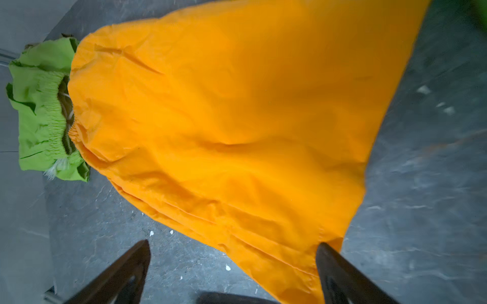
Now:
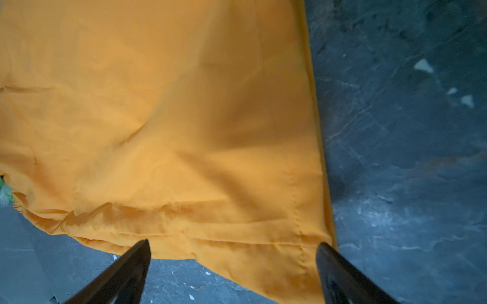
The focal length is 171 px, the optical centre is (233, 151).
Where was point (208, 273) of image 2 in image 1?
hidden
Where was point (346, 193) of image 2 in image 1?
[374, 168]
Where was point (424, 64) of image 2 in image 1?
[424, 88]
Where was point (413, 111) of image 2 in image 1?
[419, 115]
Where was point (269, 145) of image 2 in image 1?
[323, 130]
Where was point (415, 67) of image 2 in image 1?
[419, 90]
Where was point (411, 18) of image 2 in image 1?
[416, 64]
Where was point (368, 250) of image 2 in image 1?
[390, 210]
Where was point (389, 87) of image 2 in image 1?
[404, 100]
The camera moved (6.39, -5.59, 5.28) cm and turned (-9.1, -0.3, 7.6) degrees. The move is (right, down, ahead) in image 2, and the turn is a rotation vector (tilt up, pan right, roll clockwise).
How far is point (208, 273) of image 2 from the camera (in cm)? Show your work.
Match in image 1: hidden, so can't triangulate
Depth ≈ 19.0 cm
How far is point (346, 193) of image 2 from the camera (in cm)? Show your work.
Match in image 1: (374, 168)
Lens distortion: small
With the camera's turn undone = (374, 168) rotated by (9.1, 0.3, -7.6) degrees = (376, 122)
Disparity in y = 122 - 193 = -71 px
Pixels from centre = 122 - 151 = -29 px
Depth = (focal length * move down - pixels from centre * move ahead) / disparity = (171 * (-5.59) - (-29) * 5.28) / (-71) = (-955.89 - (-153.12)) / (-71) = -802.77 / (-71) = 11.3 cm
